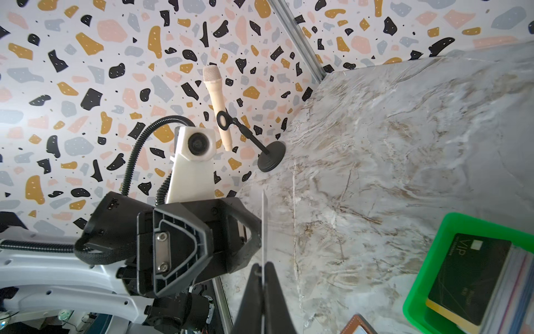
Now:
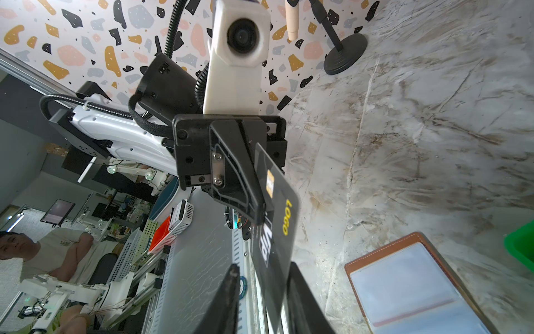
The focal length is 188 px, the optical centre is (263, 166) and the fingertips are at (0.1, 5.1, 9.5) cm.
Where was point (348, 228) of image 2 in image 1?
[306, 326]
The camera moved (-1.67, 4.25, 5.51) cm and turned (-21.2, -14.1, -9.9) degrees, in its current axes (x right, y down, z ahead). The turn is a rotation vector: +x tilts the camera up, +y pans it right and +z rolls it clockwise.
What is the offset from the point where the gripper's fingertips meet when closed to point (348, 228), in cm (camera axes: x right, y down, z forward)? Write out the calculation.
Match in image 1: (306, 326)
Lens distortion: small, but non-square pixels can throw off triangulation
Estimated depth ≈ 29.3 cm
Right of the camera ≈ 13.4 cm
Down from the camera ≈ 9.2 cm
From the fingertips = (right, down, depth) - fingertips = (13.4, 9.2, 29.3) - (0.1, 5.1, 9.5) = (13.3, 4.1, 19.8) cm
Would the fingertips close on that exact spot? no
